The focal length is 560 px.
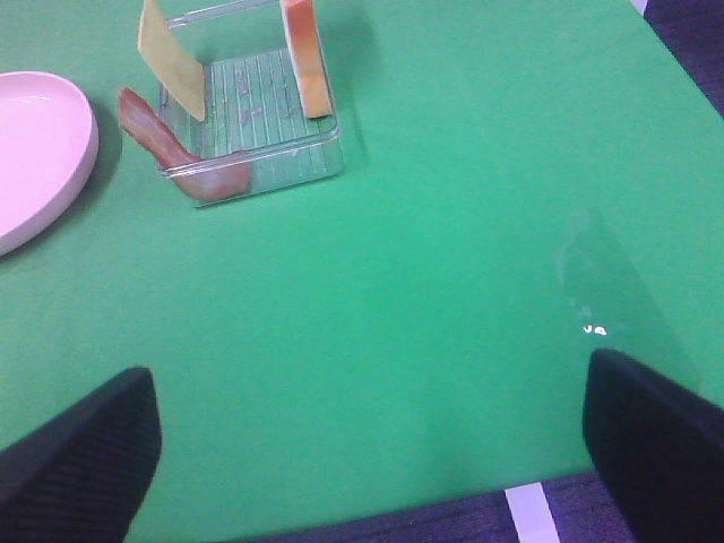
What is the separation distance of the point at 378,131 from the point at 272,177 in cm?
9.5

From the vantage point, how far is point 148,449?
114mm

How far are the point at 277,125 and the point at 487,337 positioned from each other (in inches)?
9.83

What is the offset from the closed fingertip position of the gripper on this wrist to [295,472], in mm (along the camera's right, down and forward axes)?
(-37, 92, 196)

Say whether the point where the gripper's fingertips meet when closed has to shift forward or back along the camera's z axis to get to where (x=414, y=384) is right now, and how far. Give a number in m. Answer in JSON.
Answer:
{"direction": "forward", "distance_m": 0.214}

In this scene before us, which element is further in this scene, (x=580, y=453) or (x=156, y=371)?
(x=156, y=371)

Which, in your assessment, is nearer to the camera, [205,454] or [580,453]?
[580,453]

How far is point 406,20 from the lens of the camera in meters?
0.524

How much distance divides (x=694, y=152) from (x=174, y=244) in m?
0.376

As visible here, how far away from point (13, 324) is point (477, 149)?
354 millimetres

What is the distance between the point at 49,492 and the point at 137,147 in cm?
43.8

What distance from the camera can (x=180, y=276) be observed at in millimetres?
400

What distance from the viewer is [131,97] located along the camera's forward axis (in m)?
0.387

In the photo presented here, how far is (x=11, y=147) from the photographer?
489mm

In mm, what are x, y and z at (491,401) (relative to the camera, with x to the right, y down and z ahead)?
(74, 85, 323)

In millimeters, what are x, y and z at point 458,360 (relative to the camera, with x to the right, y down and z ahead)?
(58, 65, 339)

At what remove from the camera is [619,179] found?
0.396 meters

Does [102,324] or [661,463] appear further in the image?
[102,324]

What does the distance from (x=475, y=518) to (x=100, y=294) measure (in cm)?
28.6

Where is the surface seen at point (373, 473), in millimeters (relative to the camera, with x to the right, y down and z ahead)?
(6, 121, 311)

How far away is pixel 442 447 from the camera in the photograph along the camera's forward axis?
313mm

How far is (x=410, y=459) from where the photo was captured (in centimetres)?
31.2

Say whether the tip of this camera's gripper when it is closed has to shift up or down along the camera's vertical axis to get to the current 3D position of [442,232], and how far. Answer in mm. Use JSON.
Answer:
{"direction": "up", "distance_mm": 45}

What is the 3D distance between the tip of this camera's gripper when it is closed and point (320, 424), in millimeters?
221

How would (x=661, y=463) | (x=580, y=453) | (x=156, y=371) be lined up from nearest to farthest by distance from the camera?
(x=661, y=463), (x=580, y=453), (x=156, y=371)

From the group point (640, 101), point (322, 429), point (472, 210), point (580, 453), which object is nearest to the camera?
point (580, 453)

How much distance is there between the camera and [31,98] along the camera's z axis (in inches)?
20.50
